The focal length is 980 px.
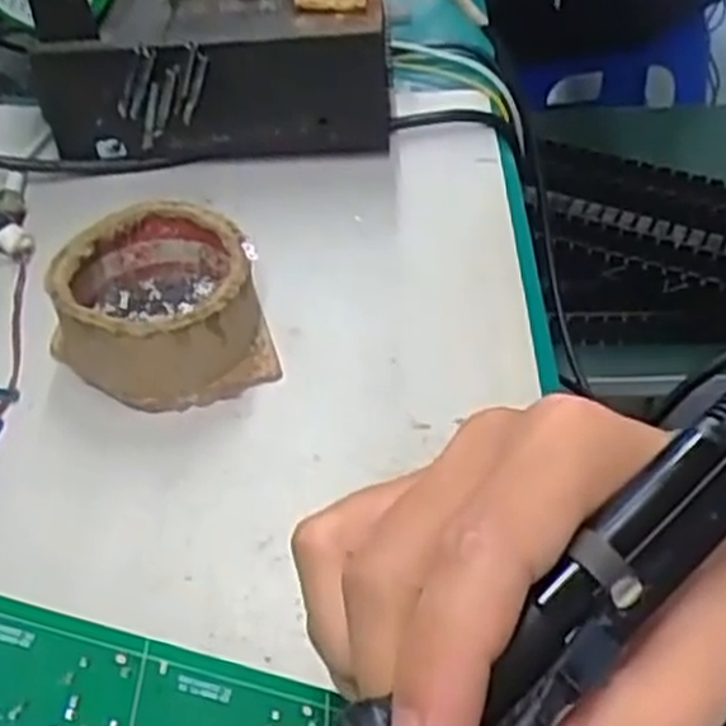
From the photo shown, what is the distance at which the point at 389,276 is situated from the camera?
468mm

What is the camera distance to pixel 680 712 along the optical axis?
194 mm

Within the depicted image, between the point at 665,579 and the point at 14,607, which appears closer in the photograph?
the point at 665,579

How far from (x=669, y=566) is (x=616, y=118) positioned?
89.2cm

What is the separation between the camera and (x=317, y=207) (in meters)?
0.497

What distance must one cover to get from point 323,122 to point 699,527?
1.150 ft

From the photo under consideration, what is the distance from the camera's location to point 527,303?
1.450 ft

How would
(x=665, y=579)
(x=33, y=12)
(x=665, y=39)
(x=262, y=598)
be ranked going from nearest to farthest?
(x=665, y=579) < (x=262, y=598) < (x=33, y=12) < (x=665, y=39)

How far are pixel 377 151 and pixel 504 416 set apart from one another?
1.053 feet

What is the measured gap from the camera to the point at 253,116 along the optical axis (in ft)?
1.641

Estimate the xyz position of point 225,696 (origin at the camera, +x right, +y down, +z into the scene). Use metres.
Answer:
(-0.034, 0.083, 0.242)

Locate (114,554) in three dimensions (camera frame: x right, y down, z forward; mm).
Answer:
(-91, 70, 356)

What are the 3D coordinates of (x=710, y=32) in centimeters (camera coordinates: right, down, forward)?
(46.6, -44.4, 131.8)

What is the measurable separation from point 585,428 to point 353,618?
6.7cm

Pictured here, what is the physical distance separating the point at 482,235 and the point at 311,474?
0.504ft

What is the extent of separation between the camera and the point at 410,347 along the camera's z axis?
0.426 meters

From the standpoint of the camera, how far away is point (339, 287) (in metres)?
0.464

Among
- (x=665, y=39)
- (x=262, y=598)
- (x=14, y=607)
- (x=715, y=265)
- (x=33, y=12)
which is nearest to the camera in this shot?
(x=14, y=607)

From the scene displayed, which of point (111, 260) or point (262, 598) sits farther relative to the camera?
point (111, 260)

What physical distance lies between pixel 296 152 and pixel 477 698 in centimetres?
38.8

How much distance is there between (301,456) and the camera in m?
0.388

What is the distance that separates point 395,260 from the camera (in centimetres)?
47.3

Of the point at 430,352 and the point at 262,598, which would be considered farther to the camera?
the point at 430,352
